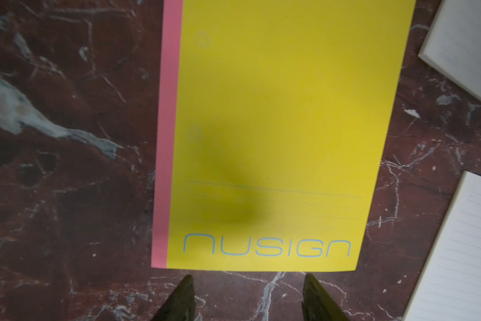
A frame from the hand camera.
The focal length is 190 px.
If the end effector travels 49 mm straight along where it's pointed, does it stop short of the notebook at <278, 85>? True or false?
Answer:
True
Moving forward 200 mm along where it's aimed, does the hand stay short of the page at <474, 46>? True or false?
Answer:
False
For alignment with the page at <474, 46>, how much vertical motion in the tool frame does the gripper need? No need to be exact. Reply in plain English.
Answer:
Estimate: 101 mm up.
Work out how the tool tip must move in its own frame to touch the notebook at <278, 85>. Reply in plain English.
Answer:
Go 19 mm right, 78 mm up and 69 mm forward.
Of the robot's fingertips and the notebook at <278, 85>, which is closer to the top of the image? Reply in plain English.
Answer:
The notebook at <278, 85> is nearer the top of the image than the robot's fingertips.
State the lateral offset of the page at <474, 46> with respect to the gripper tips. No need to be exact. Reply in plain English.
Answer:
162 mm right, roughly.
